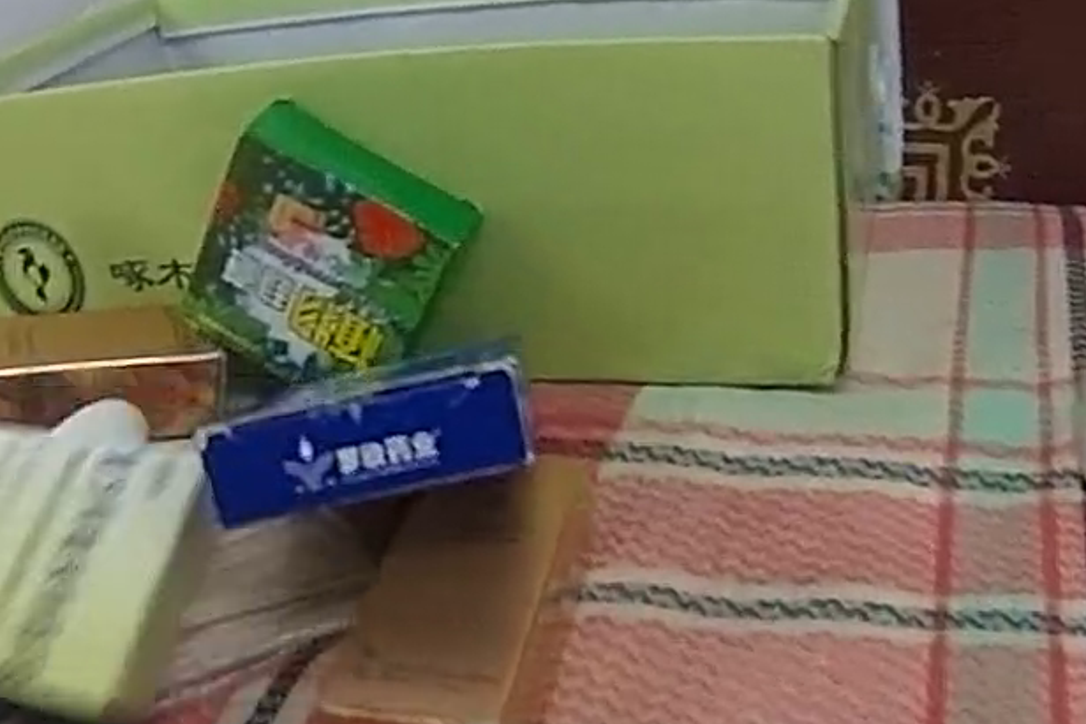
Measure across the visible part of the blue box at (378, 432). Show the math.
Physical span: about 5.5 cm
Edges: (204, 471), (528, 400)
Span in the image = sqrt((528 - 204)^2 + (471 - 400)^2) = 332 px
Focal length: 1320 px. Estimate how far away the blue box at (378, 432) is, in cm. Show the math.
Depth = focal length * physical span / span in the image = 1320 * 5.5 / 332 = 21.9 cm
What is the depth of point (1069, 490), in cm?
27.6
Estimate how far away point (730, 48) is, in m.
0.28
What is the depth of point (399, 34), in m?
0.45
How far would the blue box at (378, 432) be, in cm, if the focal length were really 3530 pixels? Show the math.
Depth = focal length * physical span / span in the image = 3530 * 5.5 / 332 = 58.5 cm
